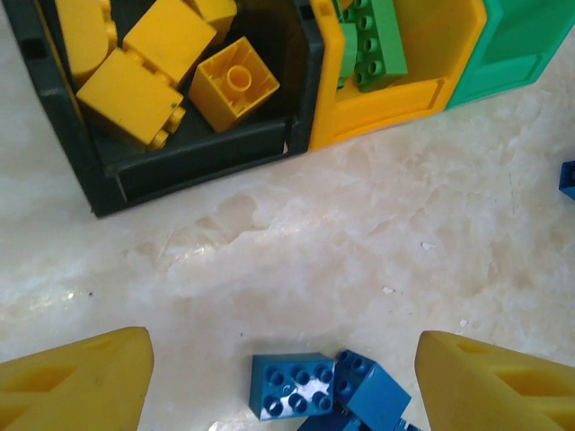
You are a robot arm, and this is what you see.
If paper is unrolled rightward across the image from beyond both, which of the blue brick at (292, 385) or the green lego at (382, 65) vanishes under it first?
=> The blue brick.
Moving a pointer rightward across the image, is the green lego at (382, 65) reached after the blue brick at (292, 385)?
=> Yes.
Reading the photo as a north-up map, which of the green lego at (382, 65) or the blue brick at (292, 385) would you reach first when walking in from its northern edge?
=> The green lego.
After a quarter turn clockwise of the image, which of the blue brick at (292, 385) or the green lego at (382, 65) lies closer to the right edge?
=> The green lego.
